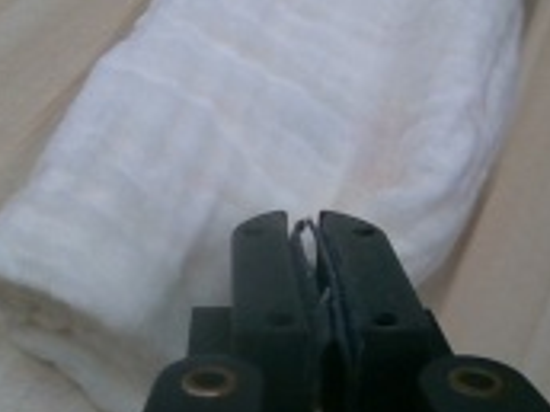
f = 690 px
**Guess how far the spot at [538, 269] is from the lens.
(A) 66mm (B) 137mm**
B

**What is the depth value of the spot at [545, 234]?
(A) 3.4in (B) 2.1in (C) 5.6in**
C

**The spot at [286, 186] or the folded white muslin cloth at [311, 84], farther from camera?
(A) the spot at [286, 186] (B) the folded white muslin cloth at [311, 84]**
B

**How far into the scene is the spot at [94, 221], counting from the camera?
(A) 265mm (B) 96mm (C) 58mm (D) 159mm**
B

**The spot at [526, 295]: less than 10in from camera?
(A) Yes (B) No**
A

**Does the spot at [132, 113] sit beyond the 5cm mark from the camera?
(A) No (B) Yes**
B

